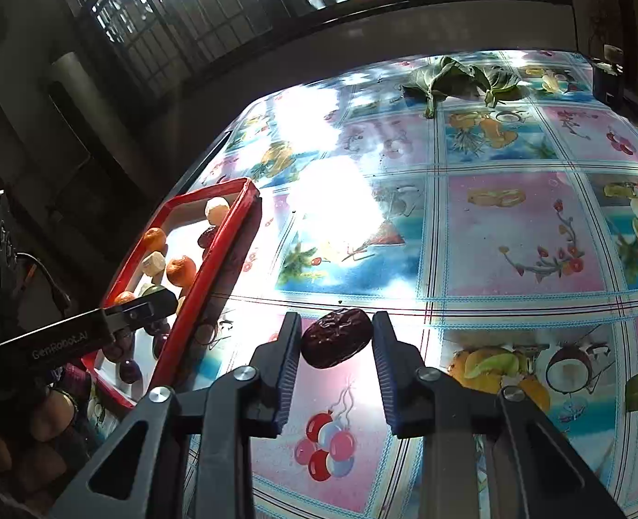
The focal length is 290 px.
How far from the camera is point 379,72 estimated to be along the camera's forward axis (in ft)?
1.49

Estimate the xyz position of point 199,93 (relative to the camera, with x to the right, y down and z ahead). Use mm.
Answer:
(-726, -969, 1380)

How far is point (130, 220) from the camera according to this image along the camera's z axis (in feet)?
5.18

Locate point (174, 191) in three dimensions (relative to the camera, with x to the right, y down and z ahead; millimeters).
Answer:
(-295, -134, 514)

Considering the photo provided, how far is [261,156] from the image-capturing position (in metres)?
0.44

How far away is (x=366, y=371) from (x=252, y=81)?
1.51m

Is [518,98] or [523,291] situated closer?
[523,291]

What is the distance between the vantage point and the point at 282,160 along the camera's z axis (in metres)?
0.39

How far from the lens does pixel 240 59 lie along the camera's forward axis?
3.956ft

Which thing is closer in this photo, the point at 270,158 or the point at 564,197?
the point at 564,197

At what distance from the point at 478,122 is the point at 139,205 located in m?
1.99

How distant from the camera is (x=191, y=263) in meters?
0.29

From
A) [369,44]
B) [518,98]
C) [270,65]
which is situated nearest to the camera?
[518,98]

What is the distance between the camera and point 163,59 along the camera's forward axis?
4.489 ft

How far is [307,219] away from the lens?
284 millimetres

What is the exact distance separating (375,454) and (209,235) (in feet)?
0.92

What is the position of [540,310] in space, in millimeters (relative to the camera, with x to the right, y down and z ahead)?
(140, 34, 139)

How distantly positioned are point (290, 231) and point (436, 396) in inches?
9.26

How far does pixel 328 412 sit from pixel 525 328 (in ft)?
0.44

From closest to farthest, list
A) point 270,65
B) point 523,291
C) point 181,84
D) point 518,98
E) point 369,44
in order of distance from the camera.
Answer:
point 523,291, point 518,98, point 369,44, point 270,65, point 181,84

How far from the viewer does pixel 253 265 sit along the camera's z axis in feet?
0.91

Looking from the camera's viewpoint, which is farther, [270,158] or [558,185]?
[270,158]

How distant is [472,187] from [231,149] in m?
0.46
